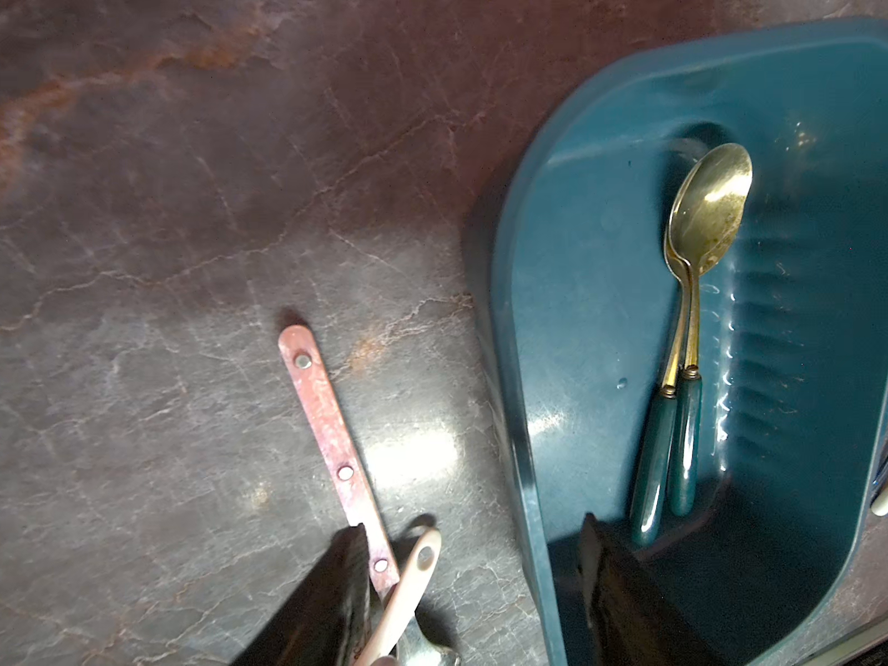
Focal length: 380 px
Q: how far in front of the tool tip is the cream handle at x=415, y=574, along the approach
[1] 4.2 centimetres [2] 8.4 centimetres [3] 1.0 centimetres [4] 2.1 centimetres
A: 1
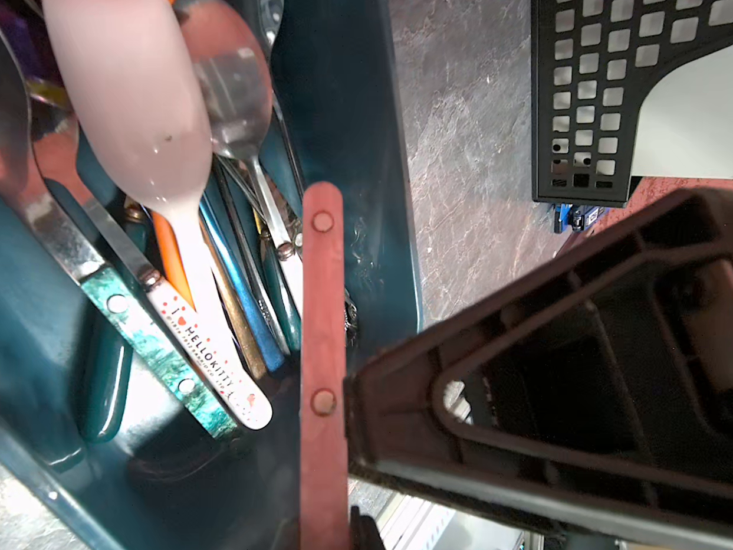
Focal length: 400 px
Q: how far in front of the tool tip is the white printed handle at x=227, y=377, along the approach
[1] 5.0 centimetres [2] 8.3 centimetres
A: 2
